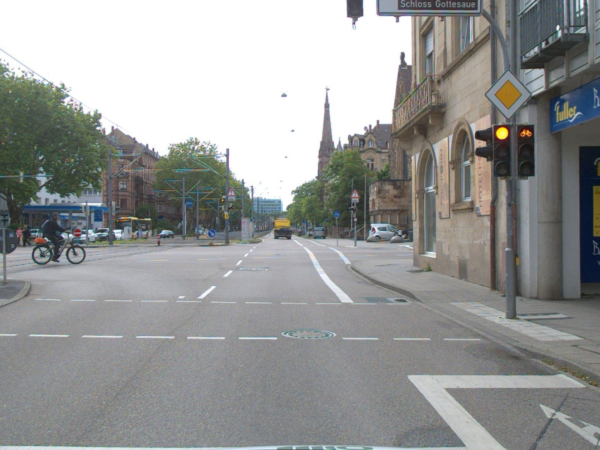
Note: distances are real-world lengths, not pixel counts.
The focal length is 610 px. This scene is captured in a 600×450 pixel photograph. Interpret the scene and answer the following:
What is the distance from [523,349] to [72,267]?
17.6m

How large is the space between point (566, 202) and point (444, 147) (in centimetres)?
590

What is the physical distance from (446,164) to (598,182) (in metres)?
5.53

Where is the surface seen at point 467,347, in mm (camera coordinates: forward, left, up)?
(7631, -2106, -1470)

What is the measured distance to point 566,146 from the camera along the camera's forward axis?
487 inches

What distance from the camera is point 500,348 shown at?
7.63 metres

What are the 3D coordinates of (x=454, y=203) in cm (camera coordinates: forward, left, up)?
(1669, -424, 56)

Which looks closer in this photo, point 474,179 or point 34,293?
point 34,293

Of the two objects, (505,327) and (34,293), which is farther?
(34,293)

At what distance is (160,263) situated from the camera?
24152 millimetres

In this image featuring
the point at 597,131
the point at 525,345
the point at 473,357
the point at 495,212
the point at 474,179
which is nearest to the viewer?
the point at 473,357

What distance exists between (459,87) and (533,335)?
9405 millimetres

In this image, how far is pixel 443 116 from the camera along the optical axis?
17.9 metres

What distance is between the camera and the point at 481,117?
14571 millimetres

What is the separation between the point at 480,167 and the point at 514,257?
105 inches

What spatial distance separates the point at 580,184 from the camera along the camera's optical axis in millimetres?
12340

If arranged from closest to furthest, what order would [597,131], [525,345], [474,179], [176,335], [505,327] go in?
[525,345], [176,335], [505,327], [597,131], [474,179]

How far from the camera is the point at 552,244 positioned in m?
12.2

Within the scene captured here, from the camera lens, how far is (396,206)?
7235 cm

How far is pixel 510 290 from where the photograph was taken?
42.2ft

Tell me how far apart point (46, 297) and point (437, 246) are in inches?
447

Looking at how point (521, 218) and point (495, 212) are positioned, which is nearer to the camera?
point (521, 218)

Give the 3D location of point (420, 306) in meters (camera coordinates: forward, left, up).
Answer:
(11.76, -2.34, -1.50)
